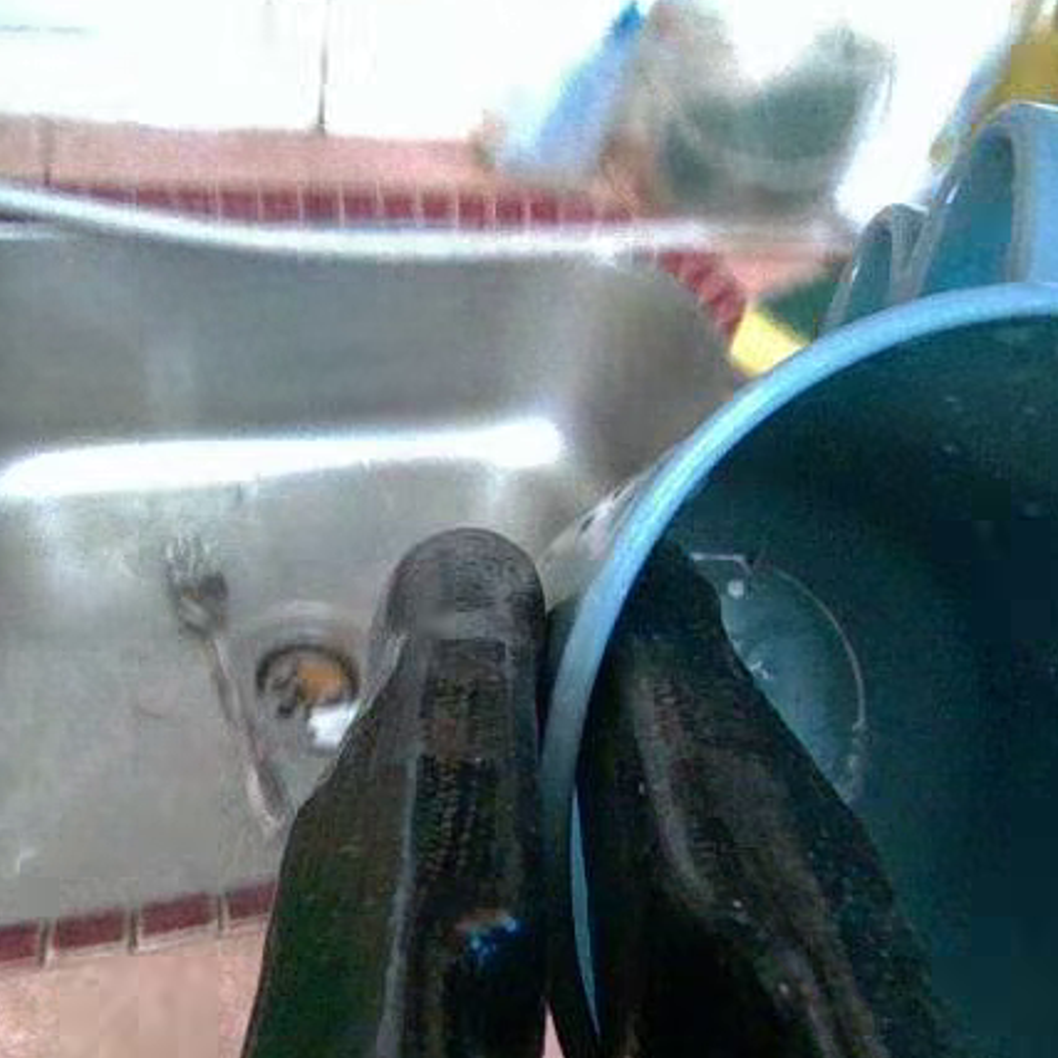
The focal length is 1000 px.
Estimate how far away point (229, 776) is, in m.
0.44
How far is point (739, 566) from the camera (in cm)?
15.1
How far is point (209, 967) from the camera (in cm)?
22.9
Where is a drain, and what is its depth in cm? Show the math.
Location: (303, 680)
Edge pixels: (287, 725), (329, 649)
Size in pixels = sqrt((329 - 287)^2 + (725 - 649)^2) = 87 px
Real size ≈ 4.4 cm
Depth = focal length * real size / size in pixels = 1000 * 4.4 / 87 = 50.6 cm
